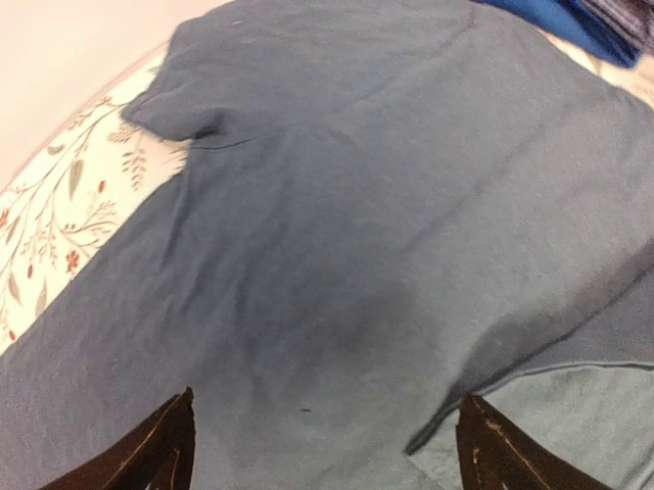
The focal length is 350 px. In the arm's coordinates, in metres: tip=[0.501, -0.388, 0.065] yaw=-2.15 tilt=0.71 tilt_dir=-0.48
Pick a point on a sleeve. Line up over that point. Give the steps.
Sleeve: at (175, 97)
Where the gripper would land: (336, 385)
Error right in the image ≈ -0.108 m
Error up in the image ≈ 0.172 m
Image right, in the arm's axes = (cos(yaw), sin(yaw)) = (cos(-2.15), sin(-2.15)) = (-0.547, -0.837)
Image up, in the arm's axes = (-sin(yaw), cos(yaw)) = (0.837, -0.547)
Move = error right * image right + error up * image up = -0.108 * (-0.547, -0.837) + 0.172 * (0.837, -0.547) = (0.203, -0.004) m
New position = tip + move = (0.501, -0.388) + (0.203, -0.004) = (0.704, -0.392) m
Length of the move = sqrt(0.203^2 + (-0.004)^2) = 0.203 m
Lined up before moving (within 0.02 m)? 0.203 >= 0.02, so no
